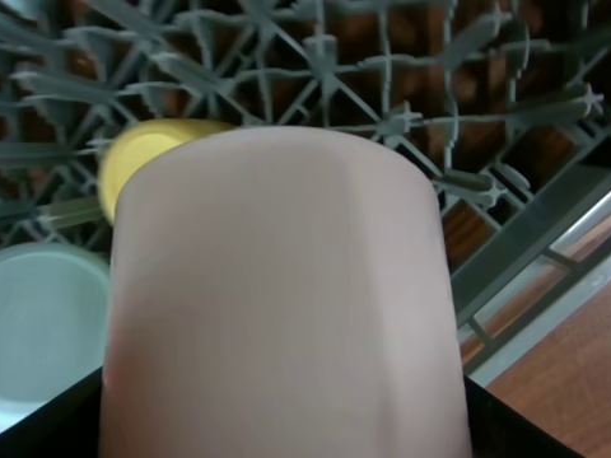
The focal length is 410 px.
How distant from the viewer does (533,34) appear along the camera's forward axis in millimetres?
255

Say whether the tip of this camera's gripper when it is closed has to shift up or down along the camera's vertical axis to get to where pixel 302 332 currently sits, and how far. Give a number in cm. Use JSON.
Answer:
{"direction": "up", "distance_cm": 1.9}

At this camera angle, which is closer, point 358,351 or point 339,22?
point 358,351

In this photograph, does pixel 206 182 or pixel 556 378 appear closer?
pixel 206 182

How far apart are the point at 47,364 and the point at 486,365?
22.0 centimetres

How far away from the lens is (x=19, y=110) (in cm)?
27.8

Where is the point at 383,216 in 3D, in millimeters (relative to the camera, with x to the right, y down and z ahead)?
(14, -2, 76)

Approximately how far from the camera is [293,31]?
10.26 inches

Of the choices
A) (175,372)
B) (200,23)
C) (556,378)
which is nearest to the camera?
(175,372)

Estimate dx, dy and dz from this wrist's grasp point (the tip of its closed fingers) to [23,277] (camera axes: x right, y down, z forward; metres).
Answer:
(-0.148, -0.008, 0.120)

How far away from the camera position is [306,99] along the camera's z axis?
26.7 cm

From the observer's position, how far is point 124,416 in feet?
0.216

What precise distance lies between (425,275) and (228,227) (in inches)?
1.49

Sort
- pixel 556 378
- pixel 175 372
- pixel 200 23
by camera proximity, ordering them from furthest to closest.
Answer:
pixel 556 378
pixel 200 23
pixel 175 372

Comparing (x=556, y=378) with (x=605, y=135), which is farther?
(x=556, y=378)

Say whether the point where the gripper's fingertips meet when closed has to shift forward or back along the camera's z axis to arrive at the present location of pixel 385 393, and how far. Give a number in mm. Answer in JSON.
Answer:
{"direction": "back", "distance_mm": 30}

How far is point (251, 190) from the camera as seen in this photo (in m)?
0.071

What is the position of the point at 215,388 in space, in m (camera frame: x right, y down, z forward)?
(-0.013, 0.024, 0.060)

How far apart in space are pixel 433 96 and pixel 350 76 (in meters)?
0.055

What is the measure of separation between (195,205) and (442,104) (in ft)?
0.776

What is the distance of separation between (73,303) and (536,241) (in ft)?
0.851

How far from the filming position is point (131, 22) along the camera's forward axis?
0.832 feet

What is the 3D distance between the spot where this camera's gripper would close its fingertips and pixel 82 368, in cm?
16.9

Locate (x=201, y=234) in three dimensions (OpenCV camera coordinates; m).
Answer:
(-0.018, 0.001, 0.070)

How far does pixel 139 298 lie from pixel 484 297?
21.1 cm

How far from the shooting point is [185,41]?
0.870 ft

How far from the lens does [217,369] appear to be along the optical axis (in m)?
0.061
